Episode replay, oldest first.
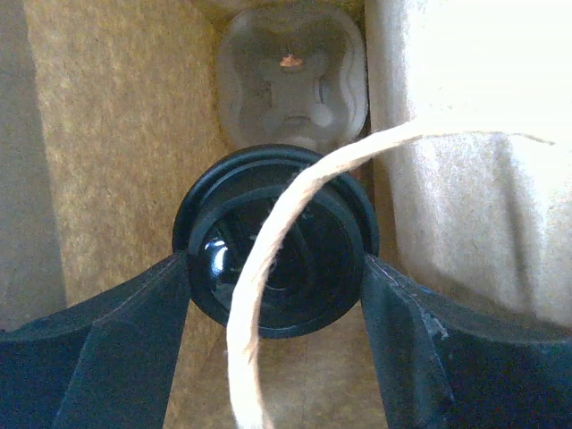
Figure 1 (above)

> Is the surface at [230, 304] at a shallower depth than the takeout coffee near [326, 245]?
Yes.
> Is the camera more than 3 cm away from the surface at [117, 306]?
Yes.
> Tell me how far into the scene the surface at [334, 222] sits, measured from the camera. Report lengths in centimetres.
13.3
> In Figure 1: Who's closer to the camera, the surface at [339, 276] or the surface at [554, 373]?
surface at [554, 373]
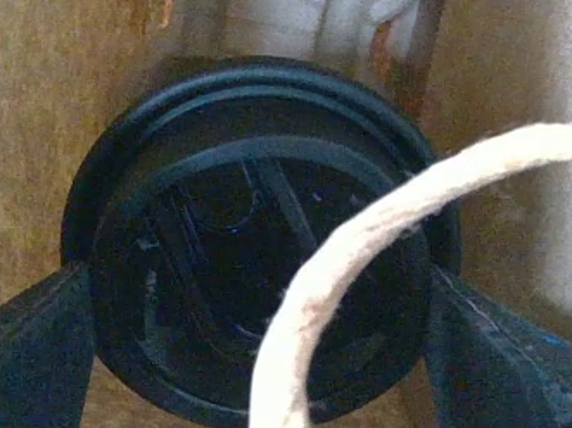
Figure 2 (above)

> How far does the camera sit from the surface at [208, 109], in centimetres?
13.6
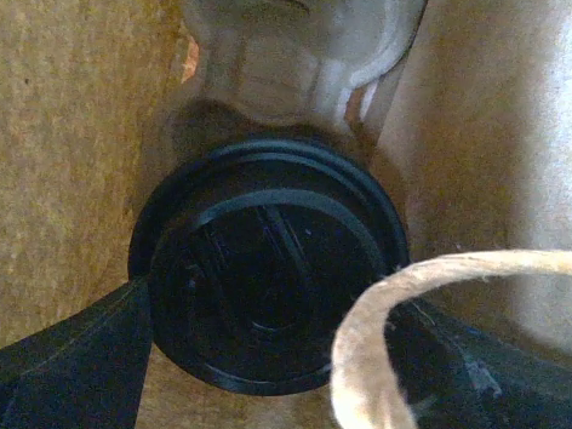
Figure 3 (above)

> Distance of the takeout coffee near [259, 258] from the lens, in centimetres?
13.5
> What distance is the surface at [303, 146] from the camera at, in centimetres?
13.7
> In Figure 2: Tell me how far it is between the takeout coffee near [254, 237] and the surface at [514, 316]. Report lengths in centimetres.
5.1
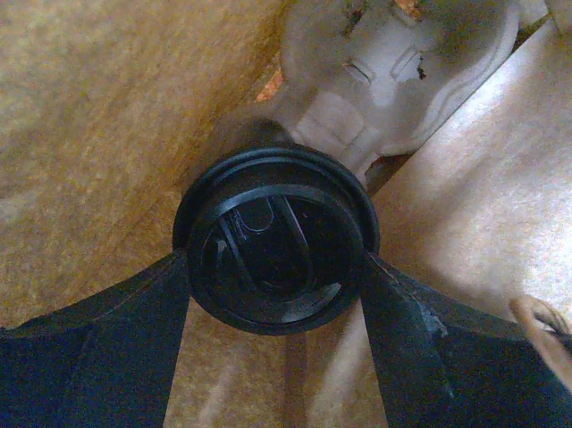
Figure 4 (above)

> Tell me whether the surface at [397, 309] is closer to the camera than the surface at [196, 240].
Yes.
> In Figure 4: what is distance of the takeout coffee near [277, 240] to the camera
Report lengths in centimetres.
13.9
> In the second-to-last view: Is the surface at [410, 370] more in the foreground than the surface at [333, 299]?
Yes.
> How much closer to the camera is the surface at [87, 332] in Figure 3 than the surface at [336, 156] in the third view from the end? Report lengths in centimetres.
3.4
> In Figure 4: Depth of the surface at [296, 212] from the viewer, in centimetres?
13.5
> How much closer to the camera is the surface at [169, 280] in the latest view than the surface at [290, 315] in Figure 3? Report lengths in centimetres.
2.4
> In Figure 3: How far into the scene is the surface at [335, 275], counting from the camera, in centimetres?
13.6
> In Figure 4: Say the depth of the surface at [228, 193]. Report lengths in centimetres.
12.7
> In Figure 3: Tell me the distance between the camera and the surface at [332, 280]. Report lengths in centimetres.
13.6
